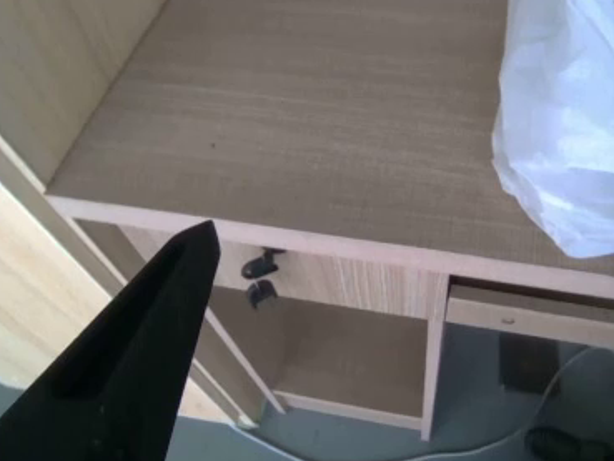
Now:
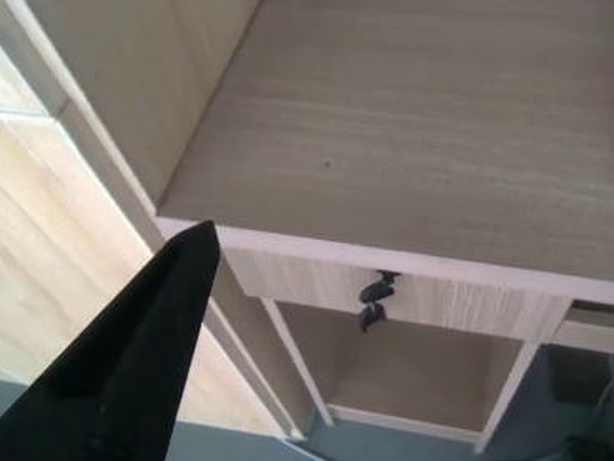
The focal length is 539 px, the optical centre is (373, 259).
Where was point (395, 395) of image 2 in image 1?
[340, 382]
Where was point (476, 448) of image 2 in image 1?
[422, 435]
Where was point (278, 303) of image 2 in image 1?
hidden
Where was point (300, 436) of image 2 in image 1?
[250, 423]
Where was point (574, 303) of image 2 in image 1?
[452, 279]
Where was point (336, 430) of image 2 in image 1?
[288, 417]
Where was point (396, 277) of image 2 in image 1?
[280, 253]
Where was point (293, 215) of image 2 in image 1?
[173, 193]
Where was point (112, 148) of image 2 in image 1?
out of view
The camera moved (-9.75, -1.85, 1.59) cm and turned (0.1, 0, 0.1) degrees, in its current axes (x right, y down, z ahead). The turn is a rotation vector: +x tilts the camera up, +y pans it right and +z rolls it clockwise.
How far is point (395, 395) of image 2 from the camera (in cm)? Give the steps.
Same point in image 1: (340, 382)
Lens distortion: small
Corrected for the turn = (340, 382) rotated by (-0.1, 0, -0.1) degrees = (340, 383)
Disparity in x = 340 − 395 = -55 px
Pixels from centre = 340 − 373 = -33 px
Depth = (focal length × move right − pixels from centre × move ahead) ÷ disparity = (539 × (-9.75) − (-33) × 1.59) ÷ (-55) = (-5255.25 − (-52.47)) ÷ (-55) = -5202.78 ÷ (-55) = 94.6 cm
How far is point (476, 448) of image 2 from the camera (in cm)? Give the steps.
Same point in image 1: (422, 435)
Lens distortion: small
Corrected for the turn = (422, 435) rotated by (-0.1, 0, -0.1) degrees = (422, 436)
Disparity in x = 422 − 476 = -54 px
Pixels from centre = 422 − 373 = 49 px
Depth = (focal length × move right − pixels from centre × move ahead) ÷ disparity = (539 × (-9.75) − 49 × 1.59) ÷ (-54) = (-5255.25 − 77.91) ÷ (-54) = -5333.16 ÷ (-54) = 98.8 cm
